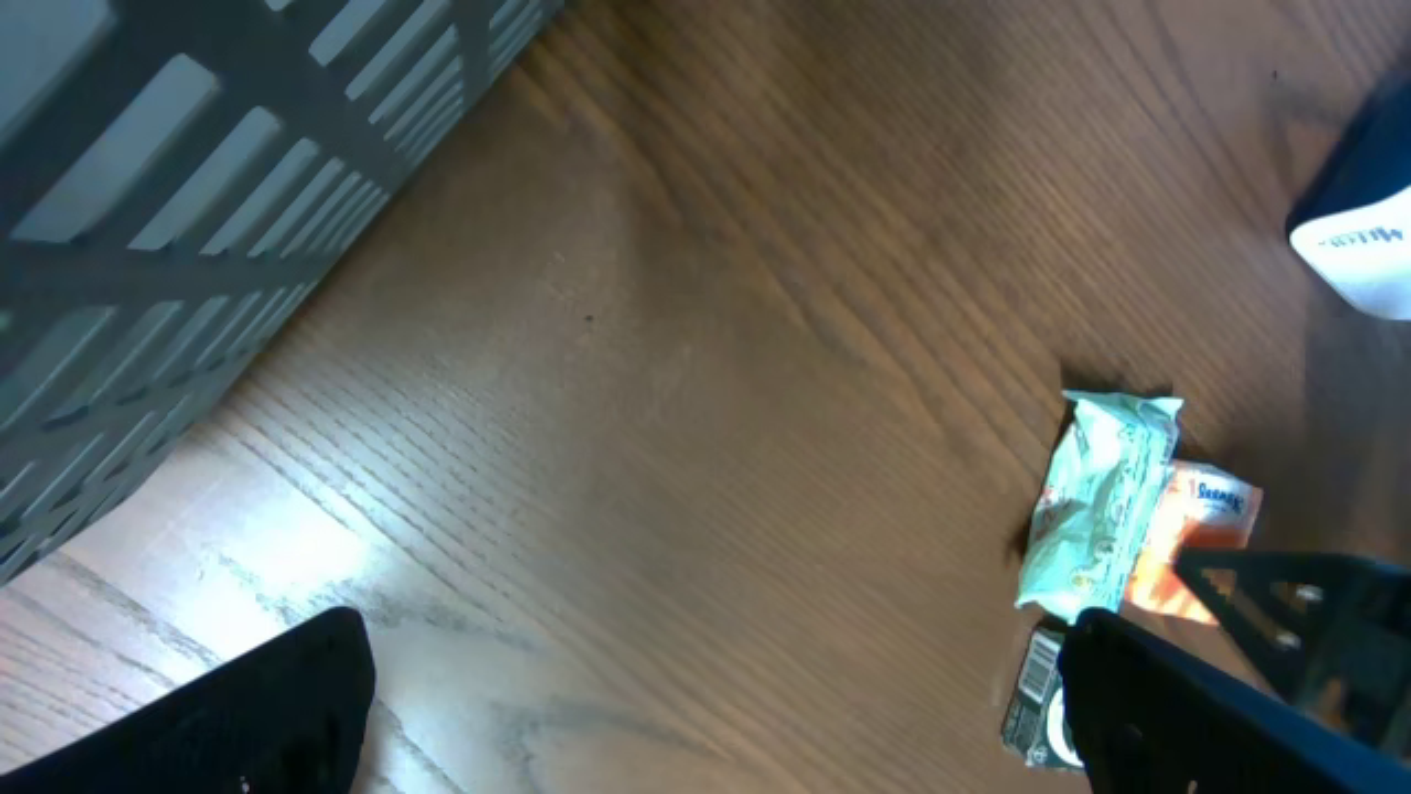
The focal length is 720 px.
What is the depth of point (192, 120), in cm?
10.4
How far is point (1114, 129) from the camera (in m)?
0.34
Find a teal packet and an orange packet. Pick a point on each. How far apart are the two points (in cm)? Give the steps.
Teal packet: at (1110, 466), depth: about 33.4 cm
Orange packet: at (1207, 508), depth: about 34.8 cm
Gap across the image: about 6.0 cm
Depth gap = 34.8 - 33.4 = 1.4 cm
Distance = sqrt(gap across the image^2 + depth gap^2) = sqrt(6.0^2 + 1.4^2) = 6.2 cm
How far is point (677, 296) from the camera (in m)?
0.30
